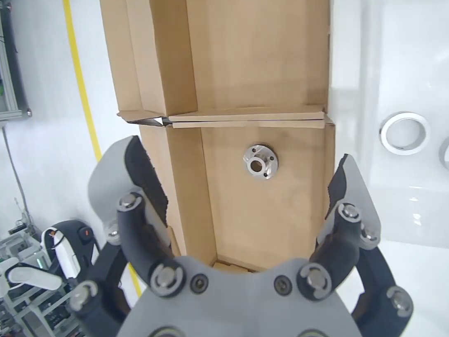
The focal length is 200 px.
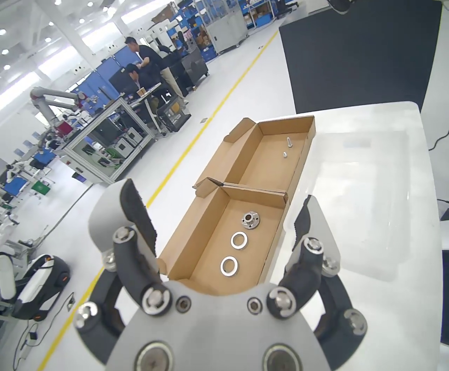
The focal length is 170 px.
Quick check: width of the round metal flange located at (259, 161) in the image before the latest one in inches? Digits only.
1.9
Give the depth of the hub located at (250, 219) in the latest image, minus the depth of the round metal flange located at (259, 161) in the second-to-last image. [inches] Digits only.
7.6
